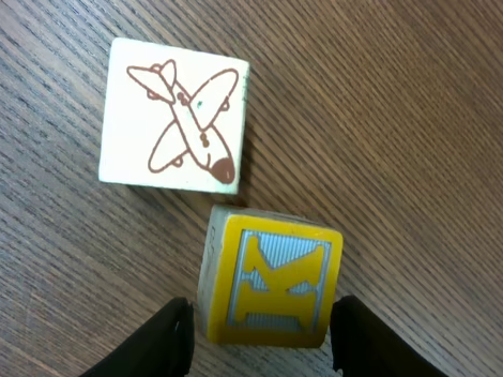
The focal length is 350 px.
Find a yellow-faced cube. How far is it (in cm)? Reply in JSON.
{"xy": [272, 253], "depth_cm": 8.1}
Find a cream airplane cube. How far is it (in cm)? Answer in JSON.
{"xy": [177, 87], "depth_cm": 7.4}
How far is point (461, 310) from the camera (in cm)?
13.3
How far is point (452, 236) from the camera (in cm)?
13.0
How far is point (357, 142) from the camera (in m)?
0.119
